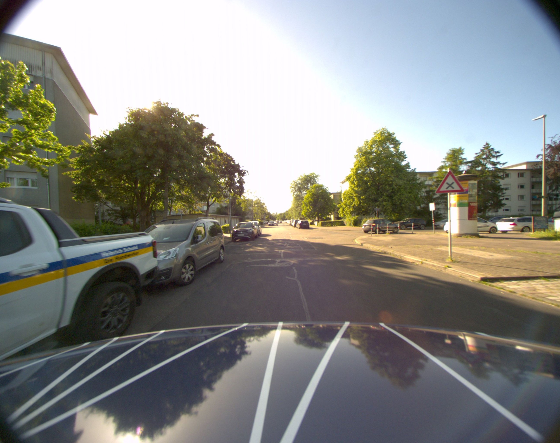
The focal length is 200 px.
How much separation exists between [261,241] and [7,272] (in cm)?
1382

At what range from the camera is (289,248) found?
11.5 m

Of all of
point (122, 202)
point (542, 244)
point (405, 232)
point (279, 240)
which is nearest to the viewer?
point (542, 244)

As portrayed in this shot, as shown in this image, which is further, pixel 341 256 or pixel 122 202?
pixel 122 202

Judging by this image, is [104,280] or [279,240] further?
[279,240]

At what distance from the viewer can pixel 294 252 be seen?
1033 cm

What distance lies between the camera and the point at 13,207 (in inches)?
617

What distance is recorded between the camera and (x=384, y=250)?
31.1 ft

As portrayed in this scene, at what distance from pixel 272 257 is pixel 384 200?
29.1 meters

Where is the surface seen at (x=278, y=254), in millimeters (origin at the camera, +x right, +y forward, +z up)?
(-139, 9981, -1552)

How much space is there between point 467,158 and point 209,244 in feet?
151

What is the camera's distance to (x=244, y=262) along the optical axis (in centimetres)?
822

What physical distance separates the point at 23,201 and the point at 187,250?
21.3 metres

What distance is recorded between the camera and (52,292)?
2.00 meters

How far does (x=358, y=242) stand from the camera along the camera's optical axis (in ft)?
42.0

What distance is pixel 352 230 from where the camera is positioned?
24.9m

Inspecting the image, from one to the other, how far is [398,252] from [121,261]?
973cm

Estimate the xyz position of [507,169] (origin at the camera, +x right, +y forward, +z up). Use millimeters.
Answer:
(53575, 46567, 12740)

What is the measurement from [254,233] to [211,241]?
944 cm

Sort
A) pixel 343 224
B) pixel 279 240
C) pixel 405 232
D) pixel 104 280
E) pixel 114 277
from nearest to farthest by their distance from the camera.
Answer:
pixel 104 280 → pixel 114 277 → pixel 279 240 → pixel 405 232 → pixel 343 224

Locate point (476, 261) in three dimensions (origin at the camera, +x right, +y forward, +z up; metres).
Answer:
(6.67, 6.72, -1.29)

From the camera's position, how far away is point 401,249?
963cm

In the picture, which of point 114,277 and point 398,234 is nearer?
point 114,277
